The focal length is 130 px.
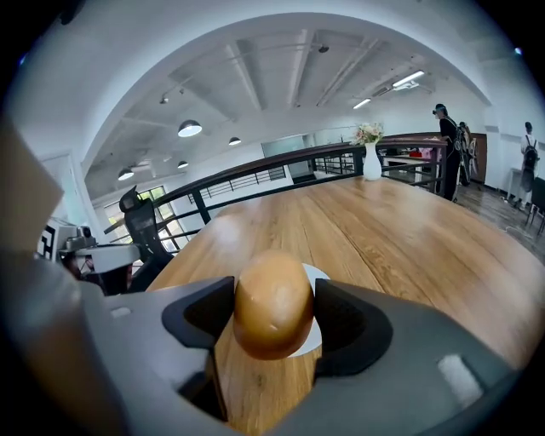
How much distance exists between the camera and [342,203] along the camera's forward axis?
451 millimetres

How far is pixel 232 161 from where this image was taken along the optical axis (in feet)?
18.048

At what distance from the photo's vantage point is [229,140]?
5.220 meters

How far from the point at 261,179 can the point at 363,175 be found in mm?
5400

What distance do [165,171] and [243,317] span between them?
6.725m

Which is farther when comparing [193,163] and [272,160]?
[193,163]

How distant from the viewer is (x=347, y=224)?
1.077ft

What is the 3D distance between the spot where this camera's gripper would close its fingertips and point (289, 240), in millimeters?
229

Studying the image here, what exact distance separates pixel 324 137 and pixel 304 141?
98.1 cm

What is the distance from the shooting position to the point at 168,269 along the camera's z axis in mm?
318

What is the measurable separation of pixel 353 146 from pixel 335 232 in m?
0.758

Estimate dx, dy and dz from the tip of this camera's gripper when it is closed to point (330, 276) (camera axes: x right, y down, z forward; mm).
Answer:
(107, 53, 97)

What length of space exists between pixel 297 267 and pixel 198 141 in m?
6.714

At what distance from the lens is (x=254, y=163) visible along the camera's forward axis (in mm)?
833

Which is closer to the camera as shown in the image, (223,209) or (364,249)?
(364,249)

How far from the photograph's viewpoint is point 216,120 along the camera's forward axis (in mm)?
4357

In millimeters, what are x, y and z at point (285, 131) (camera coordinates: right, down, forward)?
(554, -3930, 5330)

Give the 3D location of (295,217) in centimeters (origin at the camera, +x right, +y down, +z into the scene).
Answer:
(7.4, 0.5, 44.3)

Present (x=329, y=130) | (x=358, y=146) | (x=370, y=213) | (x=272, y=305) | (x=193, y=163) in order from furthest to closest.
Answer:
(x=193, y=163) > (x=329, y=130) > (x=358, y=146) > (x=370, y=213) > (x=272, y=305)

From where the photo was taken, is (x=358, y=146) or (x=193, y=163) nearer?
(x=358, y=146)

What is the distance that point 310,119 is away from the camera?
4.918 m

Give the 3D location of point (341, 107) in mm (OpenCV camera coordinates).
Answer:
(2838, -4580, 4094)

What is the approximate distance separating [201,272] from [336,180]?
92.9 centimetres

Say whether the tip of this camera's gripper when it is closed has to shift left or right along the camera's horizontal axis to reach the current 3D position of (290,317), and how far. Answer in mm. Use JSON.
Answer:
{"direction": "right", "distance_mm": 18}

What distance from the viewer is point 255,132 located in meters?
5.205

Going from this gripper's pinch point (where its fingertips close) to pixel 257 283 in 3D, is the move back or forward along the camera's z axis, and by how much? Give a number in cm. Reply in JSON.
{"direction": "back", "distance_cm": 2.7}

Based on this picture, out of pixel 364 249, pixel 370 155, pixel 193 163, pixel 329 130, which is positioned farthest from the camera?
pixel 193 163
